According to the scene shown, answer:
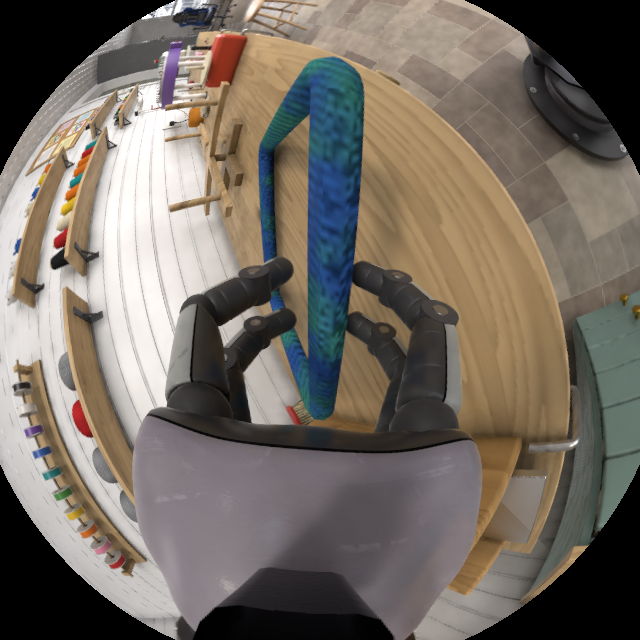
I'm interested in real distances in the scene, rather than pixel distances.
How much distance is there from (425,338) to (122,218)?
35.96 inches

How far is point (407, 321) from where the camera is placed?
8.7 centimetres

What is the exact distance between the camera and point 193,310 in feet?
0.227

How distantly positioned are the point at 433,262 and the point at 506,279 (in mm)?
64

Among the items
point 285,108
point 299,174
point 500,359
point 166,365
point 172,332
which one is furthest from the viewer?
point 172,332

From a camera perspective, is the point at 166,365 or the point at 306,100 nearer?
the point at 306,100

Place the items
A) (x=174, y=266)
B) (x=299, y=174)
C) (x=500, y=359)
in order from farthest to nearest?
1. (x=174, y=266)
2. (x=299, y=174)
3. (x=500, y=359)

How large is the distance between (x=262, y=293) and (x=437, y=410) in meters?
0.089

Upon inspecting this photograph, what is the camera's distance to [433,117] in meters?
0.092

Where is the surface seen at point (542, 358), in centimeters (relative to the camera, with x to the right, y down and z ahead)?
(16.9, 2.9, 9.4)

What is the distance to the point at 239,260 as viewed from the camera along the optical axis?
1.948ft

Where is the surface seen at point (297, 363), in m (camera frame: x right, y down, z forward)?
(-0.028, 0.054, 0.258)

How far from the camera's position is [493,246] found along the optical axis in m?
0.109

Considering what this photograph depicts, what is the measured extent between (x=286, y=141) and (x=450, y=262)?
28.2 centimetres

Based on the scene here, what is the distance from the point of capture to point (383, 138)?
0.135 m

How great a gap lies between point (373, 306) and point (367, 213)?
102 mm

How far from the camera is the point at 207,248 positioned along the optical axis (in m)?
0.585

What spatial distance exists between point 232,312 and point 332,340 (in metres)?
0.064

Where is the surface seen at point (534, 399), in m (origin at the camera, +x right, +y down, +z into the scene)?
(0.180, 0.067, 0.103)

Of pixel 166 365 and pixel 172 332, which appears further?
pixel 172 332

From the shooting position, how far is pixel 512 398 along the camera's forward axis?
0.399 ft

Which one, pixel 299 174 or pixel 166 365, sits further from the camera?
pixel 166 365

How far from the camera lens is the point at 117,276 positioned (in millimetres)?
425
